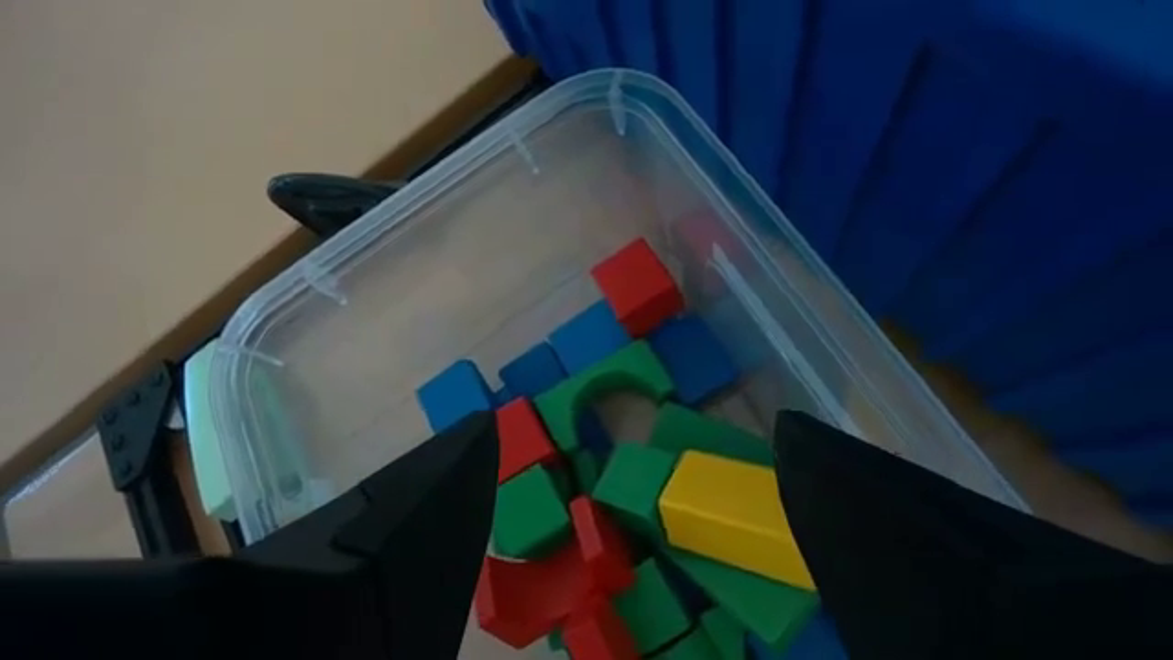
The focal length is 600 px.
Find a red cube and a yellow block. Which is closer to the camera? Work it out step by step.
Red cube: at (638, 285), depth ≈ 27.1 cm
Yellow block: at (735, 519), depth ≈ 22.0 cm
Compare the depths: 22.0 < 27.1
Closer to the camera: yellow block
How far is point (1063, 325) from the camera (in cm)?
17.3
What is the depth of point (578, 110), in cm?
19.9
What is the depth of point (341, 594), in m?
0.051
